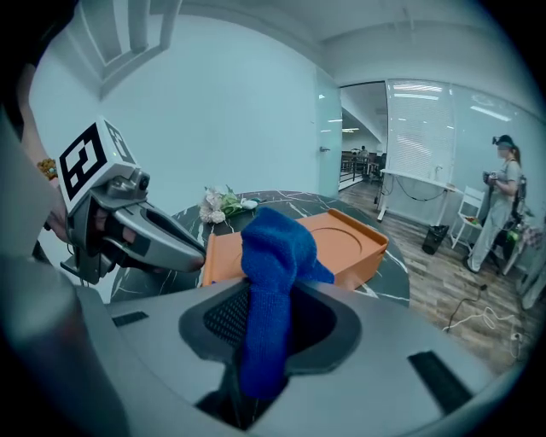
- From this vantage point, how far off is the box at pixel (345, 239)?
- Approx. 17.9 centimetres
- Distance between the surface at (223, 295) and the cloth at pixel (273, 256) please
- Approx. 4.5 centimetres
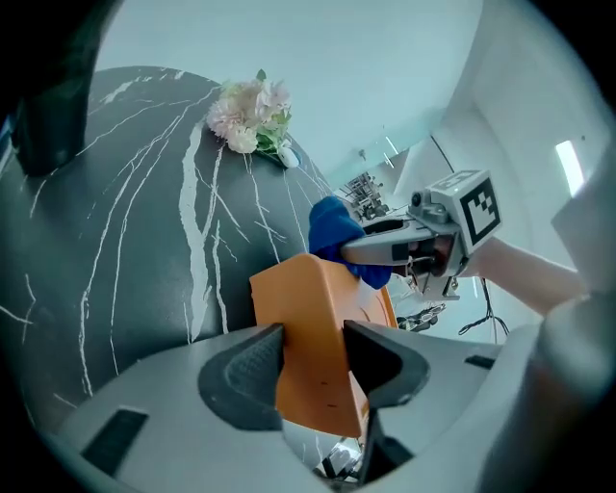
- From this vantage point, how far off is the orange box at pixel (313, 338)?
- Approx. 8.8 centimetres
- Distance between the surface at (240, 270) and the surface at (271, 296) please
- Approx. 4.9 centimetres
